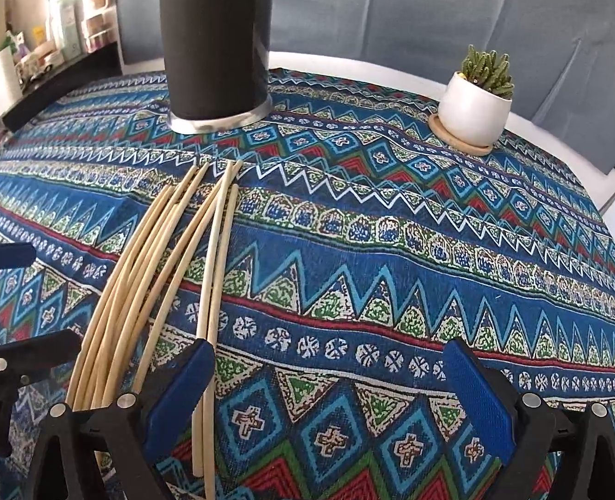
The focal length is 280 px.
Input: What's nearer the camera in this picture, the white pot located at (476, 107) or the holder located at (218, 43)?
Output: the holder
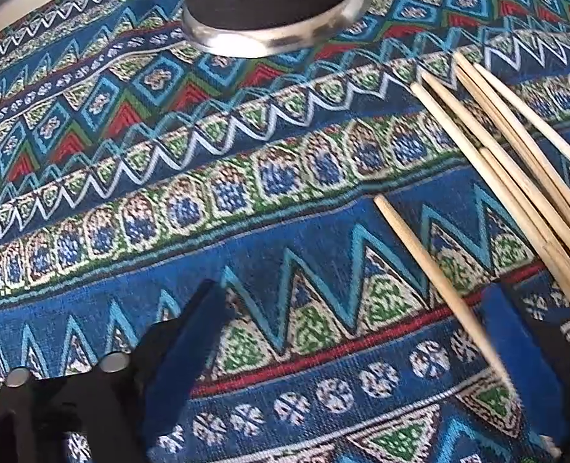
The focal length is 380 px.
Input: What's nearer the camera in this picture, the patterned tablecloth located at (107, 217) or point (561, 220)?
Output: point (561, 220)
